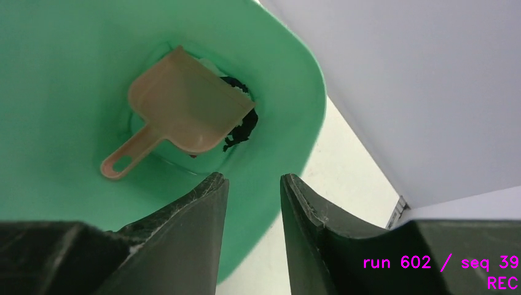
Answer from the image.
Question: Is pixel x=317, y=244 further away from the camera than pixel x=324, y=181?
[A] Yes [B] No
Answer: B

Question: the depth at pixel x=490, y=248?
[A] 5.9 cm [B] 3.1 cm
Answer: B

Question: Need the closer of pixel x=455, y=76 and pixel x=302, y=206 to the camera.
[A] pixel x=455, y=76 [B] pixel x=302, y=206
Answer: B

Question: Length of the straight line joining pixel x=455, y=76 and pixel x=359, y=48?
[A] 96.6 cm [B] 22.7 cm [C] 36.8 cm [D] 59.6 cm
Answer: B

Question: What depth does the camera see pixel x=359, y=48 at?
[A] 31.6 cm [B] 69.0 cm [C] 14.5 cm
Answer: B

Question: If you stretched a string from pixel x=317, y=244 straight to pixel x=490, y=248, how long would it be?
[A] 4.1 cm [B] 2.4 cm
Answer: A

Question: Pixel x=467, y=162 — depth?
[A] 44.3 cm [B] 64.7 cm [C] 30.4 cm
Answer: B

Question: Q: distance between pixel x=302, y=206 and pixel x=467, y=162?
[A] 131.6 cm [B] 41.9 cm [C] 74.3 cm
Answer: C

